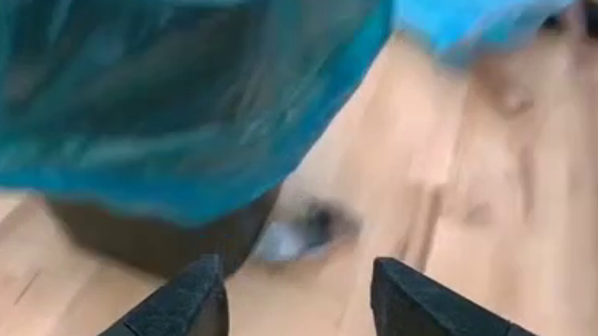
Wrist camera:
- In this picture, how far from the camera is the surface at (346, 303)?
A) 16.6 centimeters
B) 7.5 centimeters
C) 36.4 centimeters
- C
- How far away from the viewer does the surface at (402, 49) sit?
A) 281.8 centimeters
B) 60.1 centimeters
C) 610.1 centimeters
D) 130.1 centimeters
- B
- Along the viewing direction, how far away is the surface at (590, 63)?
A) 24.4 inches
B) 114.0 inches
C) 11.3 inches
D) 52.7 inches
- A
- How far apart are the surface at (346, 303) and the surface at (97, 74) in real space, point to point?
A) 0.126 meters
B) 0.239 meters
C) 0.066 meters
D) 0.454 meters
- B
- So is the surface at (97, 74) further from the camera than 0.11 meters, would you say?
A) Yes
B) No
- A
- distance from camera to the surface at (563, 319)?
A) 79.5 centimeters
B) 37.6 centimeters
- B
